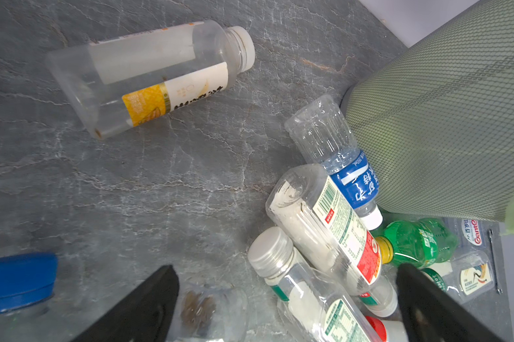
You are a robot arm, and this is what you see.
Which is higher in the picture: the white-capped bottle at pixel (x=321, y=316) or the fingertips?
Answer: The fingertips.
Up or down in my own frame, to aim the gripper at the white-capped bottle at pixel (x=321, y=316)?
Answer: Down.
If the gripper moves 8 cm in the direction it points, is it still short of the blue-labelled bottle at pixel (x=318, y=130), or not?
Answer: Yep.
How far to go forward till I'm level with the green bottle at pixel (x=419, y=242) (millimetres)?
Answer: About 149 mm.
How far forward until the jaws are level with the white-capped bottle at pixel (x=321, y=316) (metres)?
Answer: About 0.049 m.
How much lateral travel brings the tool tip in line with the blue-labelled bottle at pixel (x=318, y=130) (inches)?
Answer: 1.6 in right.
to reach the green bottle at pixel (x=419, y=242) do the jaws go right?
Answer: Yep.
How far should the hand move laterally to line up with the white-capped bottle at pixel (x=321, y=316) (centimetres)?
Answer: 3.4 cm right.
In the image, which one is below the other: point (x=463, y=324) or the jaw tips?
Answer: Point (x=463, y=324).
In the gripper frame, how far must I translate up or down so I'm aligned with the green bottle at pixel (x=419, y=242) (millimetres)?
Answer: 143 mm down.
